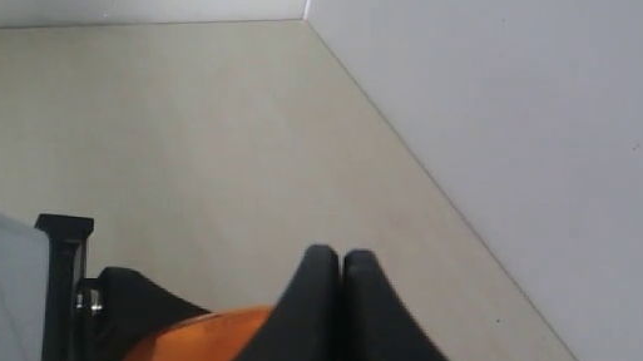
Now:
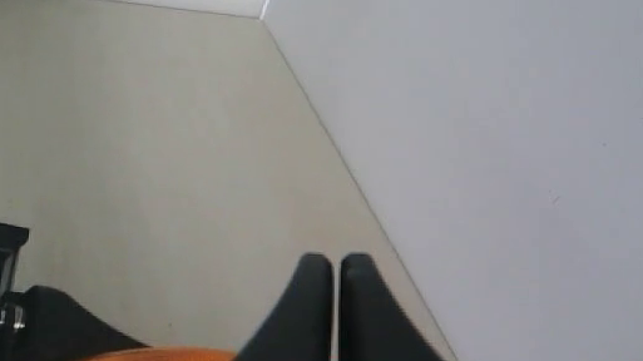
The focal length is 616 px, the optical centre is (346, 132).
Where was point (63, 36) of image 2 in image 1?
[121, 62]
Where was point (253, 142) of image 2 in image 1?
[313, 136]
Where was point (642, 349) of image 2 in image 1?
out of view
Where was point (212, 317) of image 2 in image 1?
hidden
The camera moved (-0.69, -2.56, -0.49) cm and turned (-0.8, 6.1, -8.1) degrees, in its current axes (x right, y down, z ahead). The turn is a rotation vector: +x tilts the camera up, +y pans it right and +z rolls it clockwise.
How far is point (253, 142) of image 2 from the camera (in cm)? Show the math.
Same point in image 1: (313, 136)
Lens distortion: small
Corrected for the turn = (313, 136) rotated by (0.8, -6.1, 8.1) degrees = (247, 118)
Disparity in y = 118 − 142 = -24 px
Pixels from centre = 118 − 132 = -14 px
Depth = (focal length × move down − pixels from centre × move ahead) / disparity = (616 × (-2.56) − (-14) × (-0.49)) / (-24) = (-1576.96 − 6.86) / (-24) = -1583.82 / (-24) = 66.0 cm
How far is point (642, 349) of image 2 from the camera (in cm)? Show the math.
Same point in image 1: out of view, so can't triangulate
Depth ≈ 41.1 cm
